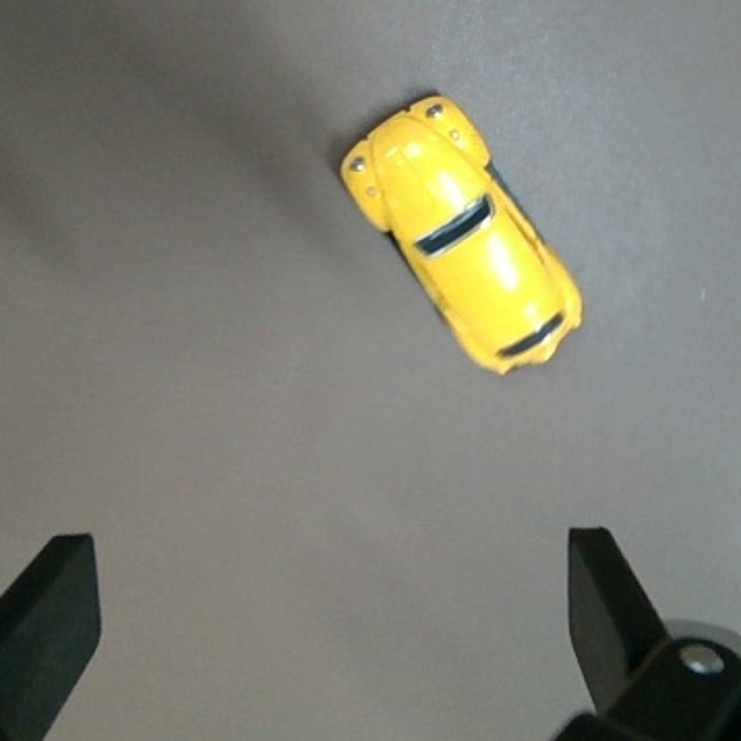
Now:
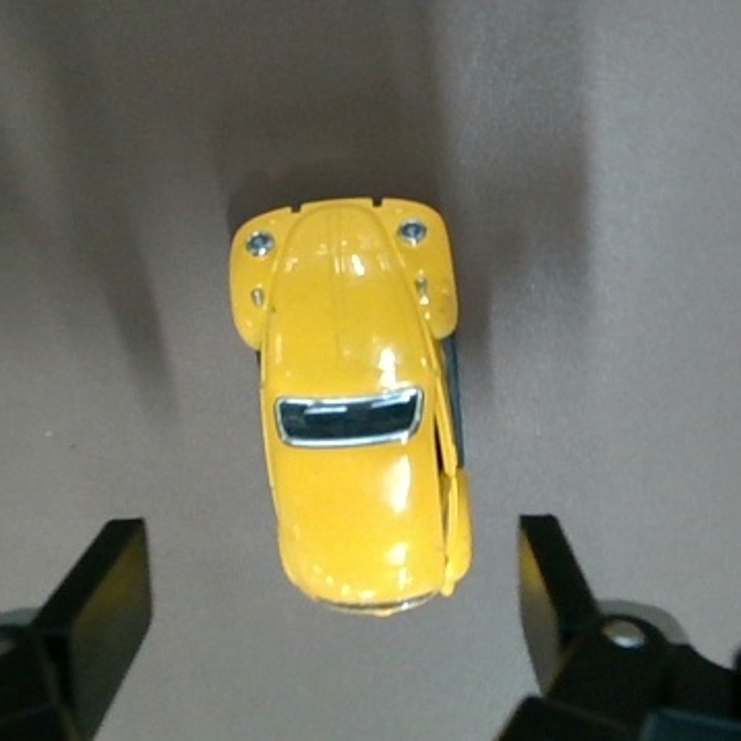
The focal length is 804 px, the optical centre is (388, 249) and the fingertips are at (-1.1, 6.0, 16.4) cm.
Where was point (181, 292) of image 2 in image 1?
[331, 222]
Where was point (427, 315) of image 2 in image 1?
[468, 151]
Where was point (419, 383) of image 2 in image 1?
[483, 190]
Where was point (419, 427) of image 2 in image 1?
[495, 213]
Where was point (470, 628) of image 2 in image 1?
[610, 356]
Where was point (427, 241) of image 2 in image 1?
[445, 111]
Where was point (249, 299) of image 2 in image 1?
[367, 195]
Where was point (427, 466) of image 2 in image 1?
[514, 236]
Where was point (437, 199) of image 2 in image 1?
[437, 90]
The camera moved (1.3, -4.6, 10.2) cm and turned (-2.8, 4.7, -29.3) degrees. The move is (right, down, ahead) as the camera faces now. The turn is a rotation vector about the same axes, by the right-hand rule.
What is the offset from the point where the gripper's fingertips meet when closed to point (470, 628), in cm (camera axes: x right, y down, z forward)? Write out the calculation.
Same point in image 1: (610, 356)
Lens distortion: small
Without the rotation = (610, 356) rotated by (2.8, -4.7, 29.3) degrees = (473, 393)
Shift in y = 393 - 628 = -235 px
Pixels from centre = 393 - 249 = 144 px
Depth = (focal length * move down - pixels from centre * move ahead) / shift = (804 * (-4.6) - 144 * 10.2) / (-235) = (-3698.4 - 1468.8) / (-235) = -5167.2 / (-235) = 22.0 cm
Right of the camera = (x - centre x) * depth / focal length = (470 - 388) * 22.0 / 804 = 2.2 cm
Down from the camera = (y - centre y) * depth / focal length = (628 - 249) * 22.0 / 804 = 10.4 cm
From the fingertips = (right, down, depth) - fingertips = (2.2, 10.4, 22.0) - (-1.1, 6.0, 16.4) = (3.3, 4.4, 5.6) cm
Between the fingers? no
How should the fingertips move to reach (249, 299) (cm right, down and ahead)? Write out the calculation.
Same point in image 1: (367, 195)
Lens distortion: small
Without the rotation = (367, 195) rotated by (2.8, -4.7, 29.3) degrees = (343, 137)
Shift in y = 137 - 299 = -162 px
Pixels from centre = 137 - 249 = -112 px
Depth = (focal length * move down - pixels from centre * move ahead) / shift = (804 * (-4.6) - (-112) * 10.2) / (-162) = (-3698.4 - (-1142.4)) / (-162) = -2556 / (-162) = 15.8 cm
Right of the camera = (x - centre x) * depth / focal length = (249 - 388) * 15.8 / 804 = -2.7 cm
Down from the camera = (y - centre y) * depth / focal length = (299 - 249) * 15.8 / 804 = 1.0 cm
From the fingertips = (right, down, depth) - fingertips = (-2.7, 1.0, 15.8) - (-1.1, 6.0, 16.4) = (-1.6, -5.0, -0.6) cm
Between the fingers? no
